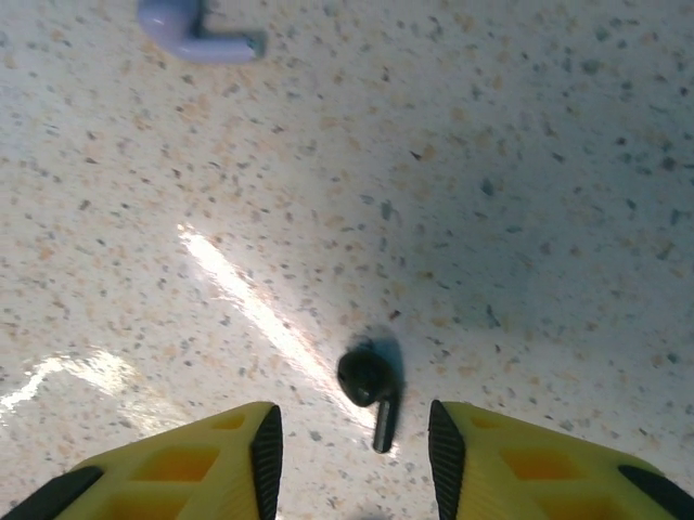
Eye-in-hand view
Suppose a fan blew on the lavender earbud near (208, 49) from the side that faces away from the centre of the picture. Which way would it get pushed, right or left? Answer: right
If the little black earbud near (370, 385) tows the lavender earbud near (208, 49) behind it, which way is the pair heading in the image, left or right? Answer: right
